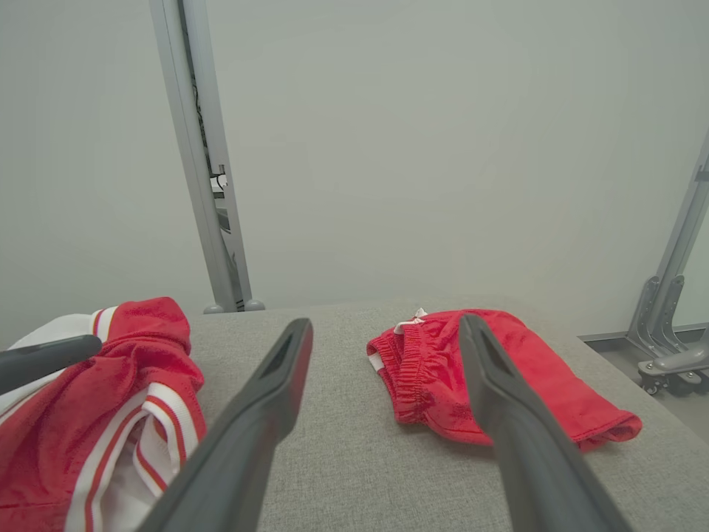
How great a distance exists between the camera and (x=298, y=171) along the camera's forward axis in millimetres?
642

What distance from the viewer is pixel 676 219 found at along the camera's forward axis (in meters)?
0.73

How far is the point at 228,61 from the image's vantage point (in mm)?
572

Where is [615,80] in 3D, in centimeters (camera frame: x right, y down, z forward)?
(47.5, -33.7, 61.3)

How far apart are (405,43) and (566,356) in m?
0.52

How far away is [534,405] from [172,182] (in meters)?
0.67

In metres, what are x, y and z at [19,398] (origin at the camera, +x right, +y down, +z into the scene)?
(-0.173, 0.068, 0.192)

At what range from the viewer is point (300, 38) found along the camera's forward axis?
0.57 metres

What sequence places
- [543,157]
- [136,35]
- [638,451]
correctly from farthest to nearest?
[543,157], [136,35], [638,451]

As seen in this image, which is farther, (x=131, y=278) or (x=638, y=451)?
(x=131, y=278)

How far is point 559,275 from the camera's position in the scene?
766 millimetres

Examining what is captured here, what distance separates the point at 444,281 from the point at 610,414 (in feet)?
1.70

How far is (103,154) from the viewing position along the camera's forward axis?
596mm

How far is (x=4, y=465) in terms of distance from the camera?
0.568ft

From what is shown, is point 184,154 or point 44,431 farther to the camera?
point 184,154

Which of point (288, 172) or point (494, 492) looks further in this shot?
point (288, 172)

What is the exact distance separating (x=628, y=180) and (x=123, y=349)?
2.841 ft

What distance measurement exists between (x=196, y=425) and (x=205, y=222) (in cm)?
50.9

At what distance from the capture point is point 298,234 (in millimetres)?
685

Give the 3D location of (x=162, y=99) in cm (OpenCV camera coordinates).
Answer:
(-29.7, -26.0, 57.8)

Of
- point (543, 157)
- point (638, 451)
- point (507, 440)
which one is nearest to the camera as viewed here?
point (507, 440)

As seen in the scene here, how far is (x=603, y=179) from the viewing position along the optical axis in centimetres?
68.6

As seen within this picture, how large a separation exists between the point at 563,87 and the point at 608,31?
0.11 meters
